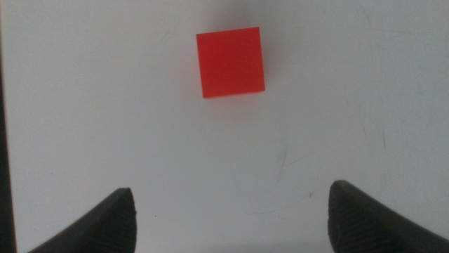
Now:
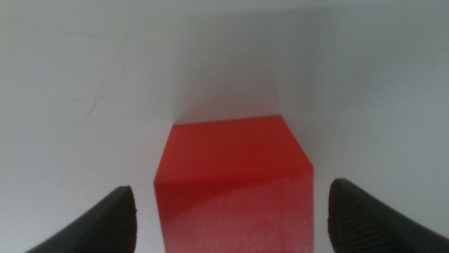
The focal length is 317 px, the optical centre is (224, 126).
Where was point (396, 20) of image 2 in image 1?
out of view
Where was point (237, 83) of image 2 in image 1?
[229, 26]
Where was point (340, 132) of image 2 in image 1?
[279, 49]
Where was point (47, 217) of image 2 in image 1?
[136, 97]
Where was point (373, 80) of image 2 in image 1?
[291, 23]
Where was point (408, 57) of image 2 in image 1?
[306, 12]
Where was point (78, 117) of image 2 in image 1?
[157, 43]
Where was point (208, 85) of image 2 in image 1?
[216, 27]
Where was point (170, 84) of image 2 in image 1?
[198, 27]
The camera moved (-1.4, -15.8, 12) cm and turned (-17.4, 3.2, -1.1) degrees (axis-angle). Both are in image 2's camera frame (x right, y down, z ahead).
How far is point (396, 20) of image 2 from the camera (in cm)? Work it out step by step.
In image 1: out of view, so can't triangulate
Depth by eye ≈ 12.8 cm
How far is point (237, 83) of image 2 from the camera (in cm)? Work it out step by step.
In image 1: (229, 26)
Lens distortion: small
Without the rotation = (229, 26) rotated by (17.4, -3.2, 1.1) degrees = (214, -95)
Parallax in y = -95 - 83 = -178 px
Pixels from centre = -95 - 126 = -221 px
Depth = (focal length × move down - pixels from centre × move ahead) / parallax = (317 × (-15.8) - (-221) × 12) / (-178) = (-5008.6 - (-2652)) / (-178) = -2356.6 / (-178) = 13.2 cm
